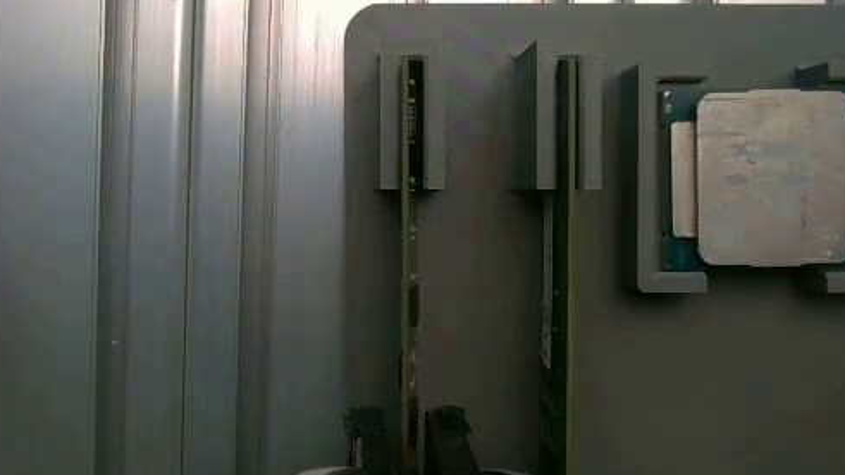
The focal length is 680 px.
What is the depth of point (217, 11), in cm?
18.7
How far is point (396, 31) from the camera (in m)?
0.181
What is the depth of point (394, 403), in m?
0.181
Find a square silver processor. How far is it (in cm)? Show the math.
Location: (778, 159)
Opposite edges: (781, 90), (781, 265)
Size in pixels = 265 - 90 = 175 px
Real size ≈ 4.3 cm
Distance from the camera = focal length * real size / size in pixels = 680 * 4.3 / 175 = 16.7 cm
